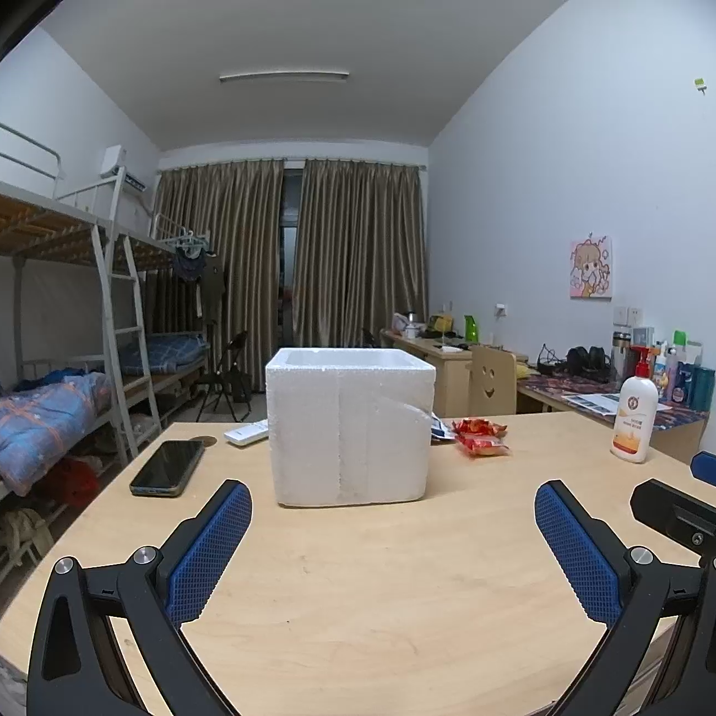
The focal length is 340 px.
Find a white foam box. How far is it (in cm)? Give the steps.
Pixel: (348, 427)
Endpoints: (267, 427), (431, 427)
Span in the image = 431 − 267 = 164 px
True span ≈ 17.4 cm
Distance = focal length × true span ÷ span in the image = 340 × 17.4 ÷ 164 = 36.1 cm
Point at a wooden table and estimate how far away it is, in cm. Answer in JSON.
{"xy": [391, 577], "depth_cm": 25.8}
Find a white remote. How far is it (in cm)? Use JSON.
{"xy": [247, 431], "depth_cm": 52.6}
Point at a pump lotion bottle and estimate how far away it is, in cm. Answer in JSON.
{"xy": [635, 416], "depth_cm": 46.3}
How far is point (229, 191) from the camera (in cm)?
310.0
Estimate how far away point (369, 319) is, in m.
3.75
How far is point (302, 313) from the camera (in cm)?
356.2
